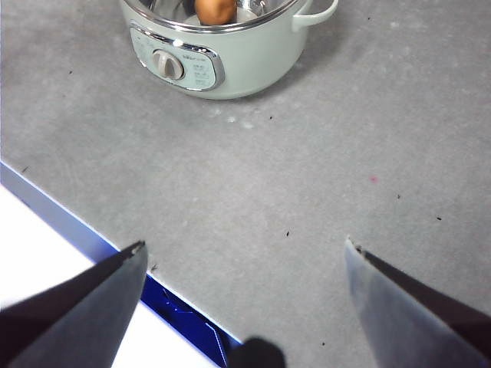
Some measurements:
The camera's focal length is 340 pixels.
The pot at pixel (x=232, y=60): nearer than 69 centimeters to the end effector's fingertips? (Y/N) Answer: Y.
